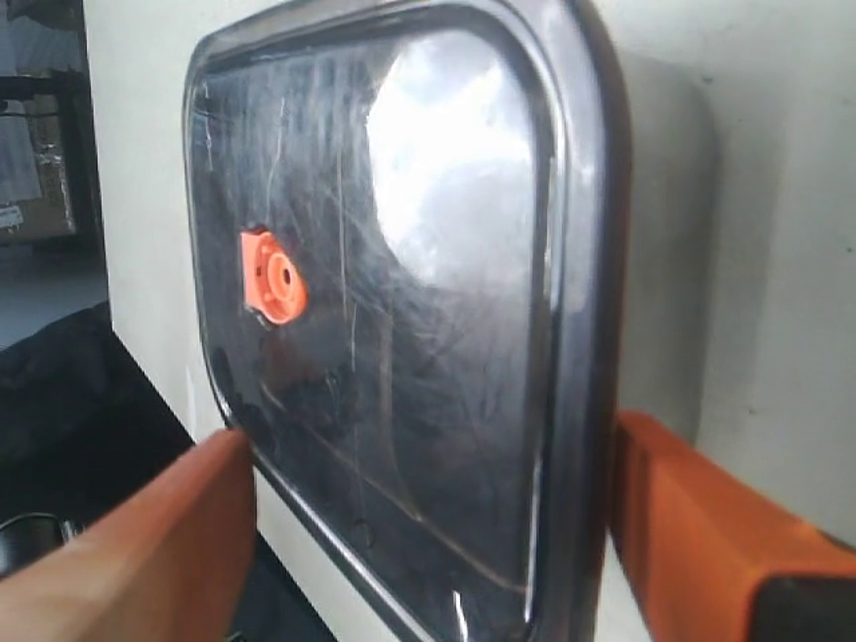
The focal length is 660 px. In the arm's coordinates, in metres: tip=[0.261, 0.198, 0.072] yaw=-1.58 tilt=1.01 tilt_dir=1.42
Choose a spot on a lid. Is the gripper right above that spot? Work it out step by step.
Lid: pixel (408, 194)
Where the gripper would land: (721, 390)
Gap right in the image ≈ -0.033 m
Gap up in the image ≈ 0.049 m
Image right, in the arm's axes = (cos(yaw), sin(yaw)) = (cos(-1.58), sin(-1.58)) = (-0.009, -1.000)
Image up, in the arm's axes = (-sin(yaw), cos(yaw)) = (1.000, -0.009)
Move = gap right × image right + gap up × image up = -0.033 × (-0.009, -1.000) + 0.049 × (1.000, -0.009) = (0.049, 0.033) m
Target = tip + move = (0.261, 0.198) + (0.049, 0.033) = (0.310, 0.231) m
Length of the move = √(0.049² + 0.033²) = 0.059 m
Lined up (within 0.02 m)? 0.059 ≥ 0.02, so no
